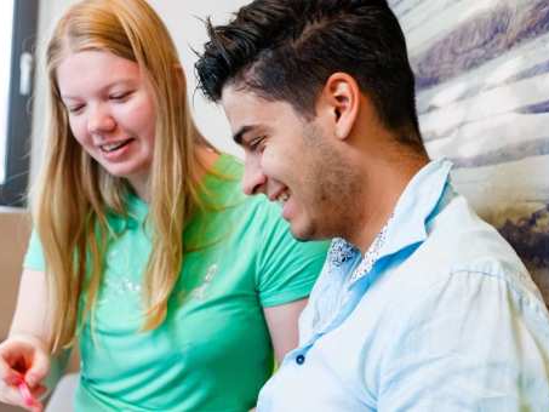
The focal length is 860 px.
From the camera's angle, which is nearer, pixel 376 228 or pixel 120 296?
pixel 376 228

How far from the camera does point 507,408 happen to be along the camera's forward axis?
675mm

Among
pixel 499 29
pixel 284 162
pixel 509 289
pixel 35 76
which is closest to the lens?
pixel 509 289

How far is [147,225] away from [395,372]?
0.71 m

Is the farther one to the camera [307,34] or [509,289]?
[307,34]

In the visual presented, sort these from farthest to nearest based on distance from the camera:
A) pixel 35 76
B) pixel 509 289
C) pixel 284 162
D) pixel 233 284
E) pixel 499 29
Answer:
pixel 35 76, pixel 233 284, pixel 499 29, pixel 284 162, pixel 509 289

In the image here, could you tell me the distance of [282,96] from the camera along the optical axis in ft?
2.97

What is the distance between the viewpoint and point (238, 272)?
50.5 inches

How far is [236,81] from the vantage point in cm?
95

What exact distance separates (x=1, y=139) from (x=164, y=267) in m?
1.91

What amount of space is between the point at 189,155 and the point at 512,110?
1.69 feet

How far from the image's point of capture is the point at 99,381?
1.38 m

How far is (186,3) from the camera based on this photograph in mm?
2898

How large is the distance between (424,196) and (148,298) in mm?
589

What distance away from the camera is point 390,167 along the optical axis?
89 cm

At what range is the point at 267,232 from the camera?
1.29m

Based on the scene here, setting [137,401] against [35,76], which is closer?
[137,401]

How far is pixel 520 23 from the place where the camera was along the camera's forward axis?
1012 mm

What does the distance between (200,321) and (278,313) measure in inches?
4.6

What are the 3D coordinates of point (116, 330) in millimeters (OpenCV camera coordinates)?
(-245, 193, 1330)

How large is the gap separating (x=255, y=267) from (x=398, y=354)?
57 centimetres

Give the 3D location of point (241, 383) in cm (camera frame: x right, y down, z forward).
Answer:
(-5, 27, 131)

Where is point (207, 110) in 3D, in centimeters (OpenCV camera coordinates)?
(-23, -32, 292)
